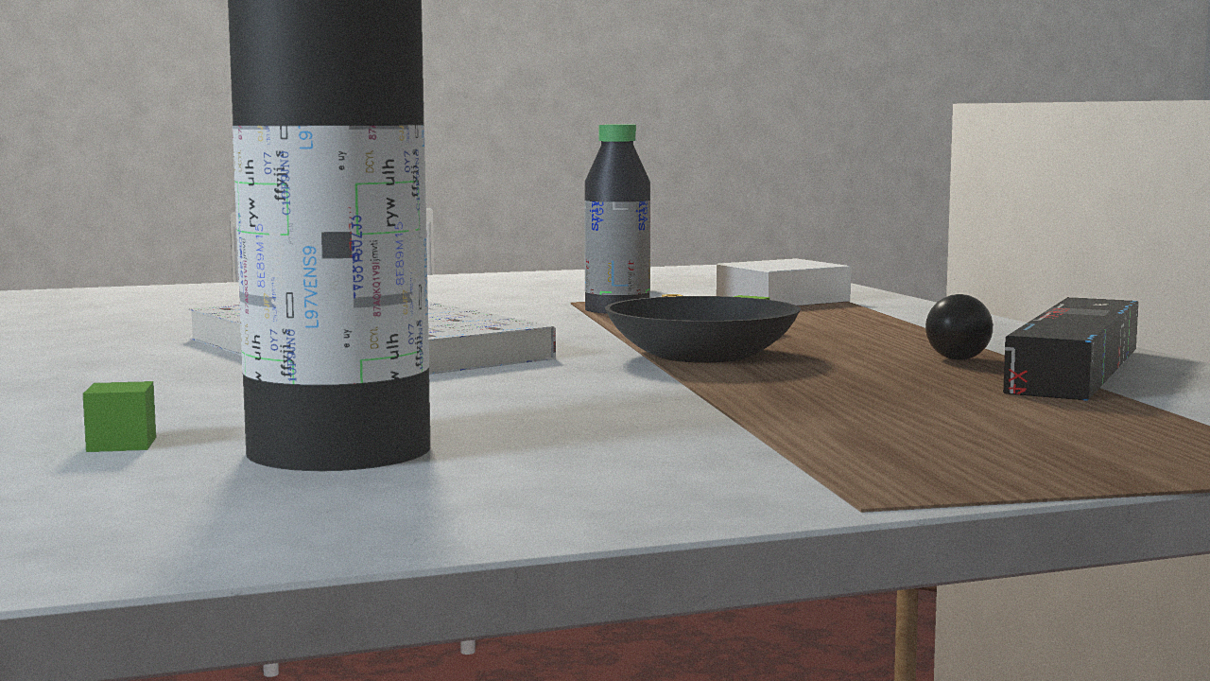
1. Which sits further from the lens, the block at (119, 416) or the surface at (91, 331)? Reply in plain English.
That's the surface at (91, 331).
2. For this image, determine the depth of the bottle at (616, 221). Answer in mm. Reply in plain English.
Roughly 1172 millimetres from the viewpoint.
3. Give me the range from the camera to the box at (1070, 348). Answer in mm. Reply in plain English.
Estimated at 820 millimetres.
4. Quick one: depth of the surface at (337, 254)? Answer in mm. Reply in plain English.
Approximately 653 millimetres.
